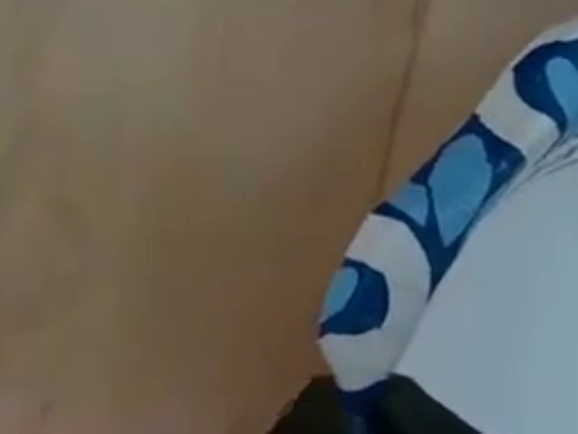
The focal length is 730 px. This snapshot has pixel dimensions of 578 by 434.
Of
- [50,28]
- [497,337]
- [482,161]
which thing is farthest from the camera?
[497,337]

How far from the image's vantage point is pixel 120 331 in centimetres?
12.6

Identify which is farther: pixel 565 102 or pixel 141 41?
pixel 141 41

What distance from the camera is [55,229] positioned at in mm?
122

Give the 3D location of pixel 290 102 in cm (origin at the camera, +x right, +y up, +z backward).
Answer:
(0.0, 2.0, -13.3)

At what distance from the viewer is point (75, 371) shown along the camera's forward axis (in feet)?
0.41

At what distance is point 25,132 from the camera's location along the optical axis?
0.12m

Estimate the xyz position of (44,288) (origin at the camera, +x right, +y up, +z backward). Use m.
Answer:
(-0.041, -0.012, -0.122)

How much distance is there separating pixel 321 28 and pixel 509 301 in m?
0.06

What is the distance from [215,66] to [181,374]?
0.178ft

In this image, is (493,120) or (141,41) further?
(141,41)

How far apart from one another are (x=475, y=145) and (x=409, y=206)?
0.01m

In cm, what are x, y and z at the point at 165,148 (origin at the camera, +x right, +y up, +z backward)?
(-2.1, 1.1, -12.6)

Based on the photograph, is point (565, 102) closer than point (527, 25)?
Yes

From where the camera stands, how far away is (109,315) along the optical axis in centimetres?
12.5

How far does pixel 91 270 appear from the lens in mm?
124

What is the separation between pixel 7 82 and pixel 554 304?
0.353 feet

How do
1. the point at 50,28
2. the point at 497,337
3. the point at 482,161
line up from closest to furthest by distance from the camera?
1. the point at 482,161
2. the point at 50,28
3. the point at 497,337

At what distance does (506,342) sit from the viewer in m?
0.14

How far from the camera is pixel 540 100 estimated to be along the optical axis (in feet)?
0.33

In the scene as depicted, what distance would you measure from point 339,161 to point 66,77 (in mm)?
49

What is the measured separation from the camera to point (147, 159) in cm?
12.6
